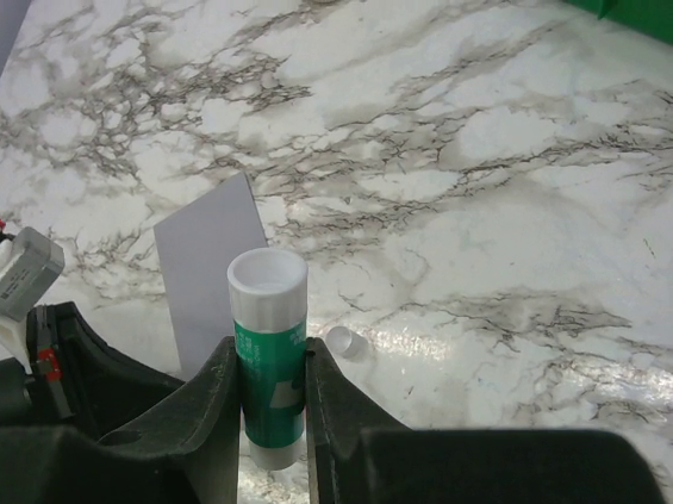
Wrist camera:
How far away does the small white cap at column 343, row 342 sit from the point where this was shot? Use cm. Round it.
34 cm.
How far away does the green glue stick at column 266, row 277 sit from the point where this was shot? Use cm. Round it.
11 cm.
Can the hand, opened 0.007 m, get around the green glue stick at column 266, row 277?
Nope.
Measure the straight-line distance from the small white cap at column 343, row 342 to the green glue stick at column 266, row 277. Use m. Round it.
0.23 m.
